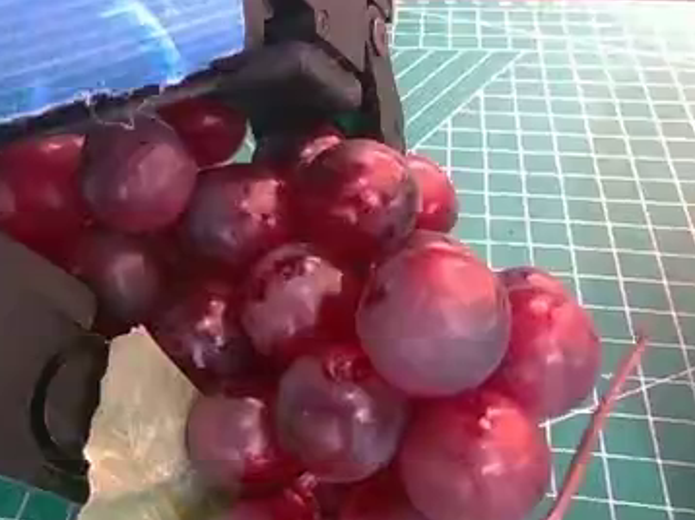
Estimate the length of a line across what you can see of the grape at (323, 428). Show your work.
Physical size ≈ 1.5 cm
Edges: (294, 458), (376, 376)
Apparent size = √((376 − 294)² + (458 − 376)²) = 116 px
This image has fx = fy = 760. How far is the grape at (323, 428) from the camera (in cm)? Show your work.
Distance = focal length × physical size / apparent size = 760 × 1.5 / 116 = 9.8 cm
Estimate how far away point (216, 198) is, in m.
0.11
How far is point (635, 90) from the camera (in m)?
0.24
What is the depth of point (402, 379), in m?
0.09
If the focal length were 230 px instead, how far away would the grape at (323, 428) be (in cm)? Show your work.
Distance = focal length × physical size / apparent size = 230 × 1.5 / 116 = 3.0 cm
